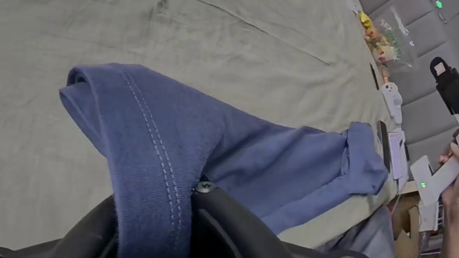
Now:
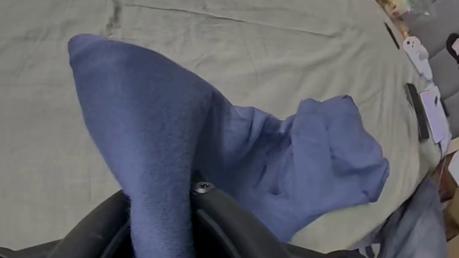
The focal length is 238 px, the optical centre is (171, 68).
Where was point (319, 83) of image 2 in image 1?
[314, 100]
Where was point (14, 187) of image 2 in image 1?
[50, 143]
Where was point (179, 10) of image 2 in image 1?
[217, 7]
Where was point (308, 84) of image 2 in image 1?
[307, 98]
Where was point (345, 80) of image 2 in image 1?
[333, 103]
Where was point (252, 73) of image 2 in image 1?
[268, 78]
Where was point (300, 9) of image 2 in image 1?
[307, 34]
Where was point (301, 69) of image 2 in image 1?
[303, 85]
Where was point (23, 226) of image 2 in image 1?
[55, 186]
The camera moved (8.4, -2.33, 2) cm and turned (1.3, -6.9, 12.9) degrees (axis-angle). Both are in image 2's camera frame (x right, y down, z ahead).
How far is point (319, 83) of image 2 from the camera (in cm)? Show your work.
In image 1: (314, 100)
Lens distortion: too large to triangulate
Depth by eye ≈ 34.4 cm
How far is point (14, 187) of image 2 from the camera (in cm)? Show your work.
In image 1: (50, 143)
Lens distortion: too large to triangulate
Depth by eye ≈ 17.7 cm
